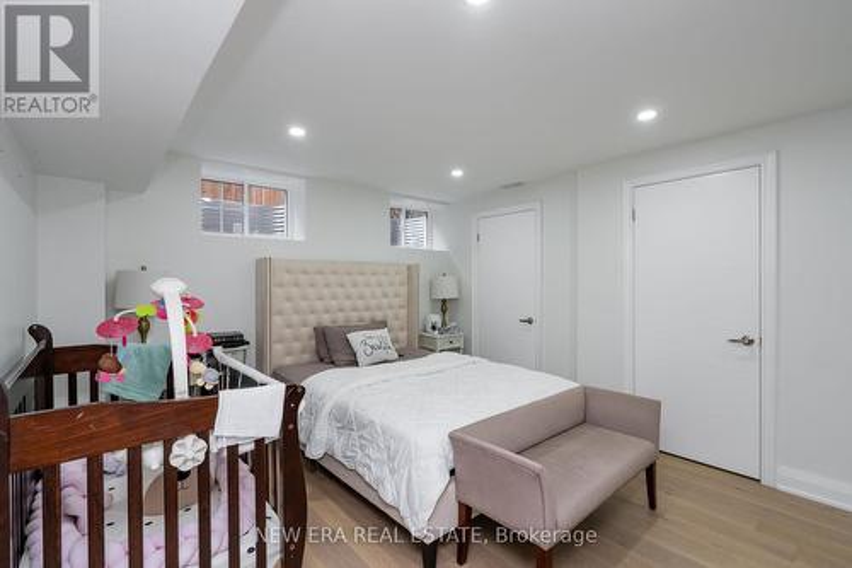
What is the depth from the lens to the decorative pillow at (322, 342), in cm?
357.1
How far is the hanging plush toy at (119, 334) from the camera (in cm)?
134.3
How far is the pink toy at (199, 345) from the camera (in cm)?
139.8
